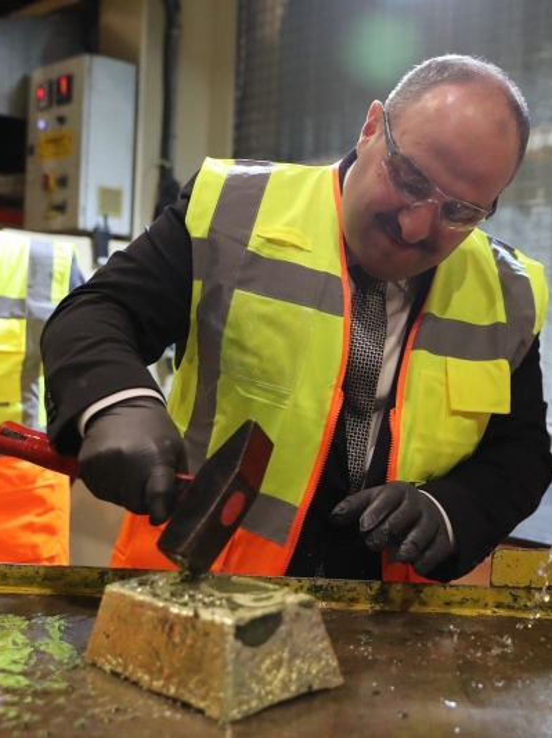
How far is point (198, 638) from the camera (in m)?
0.832
